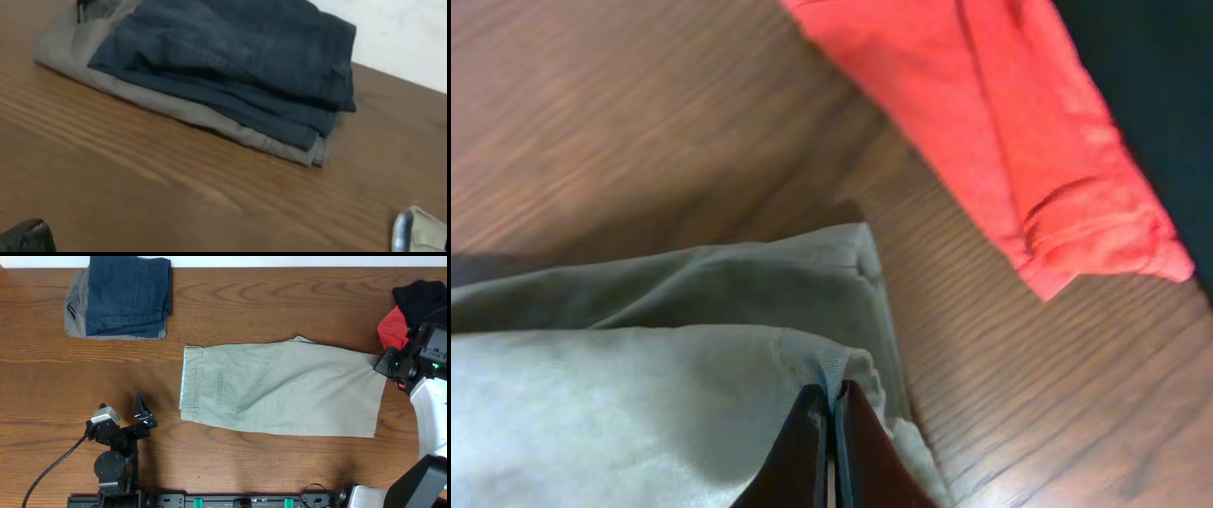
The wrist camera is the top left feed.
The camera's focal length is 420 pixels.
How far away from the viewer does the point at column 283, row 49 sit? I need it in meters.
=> Its depth is about 0.415m.
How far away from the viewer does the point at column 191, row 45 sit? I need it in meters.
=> Its depth is about 0.370m.
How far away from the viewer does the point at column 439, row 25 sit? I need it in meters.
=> Its depth is about 0.523m.
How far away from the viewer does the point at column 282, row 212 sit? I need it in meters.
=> Its depth is about 0.337m.
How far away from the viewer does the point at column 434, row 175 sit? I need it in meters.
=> Its depth is about 0.422m.
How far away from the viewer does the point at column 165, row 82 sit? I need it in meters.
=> Its depth is about 0.383m.
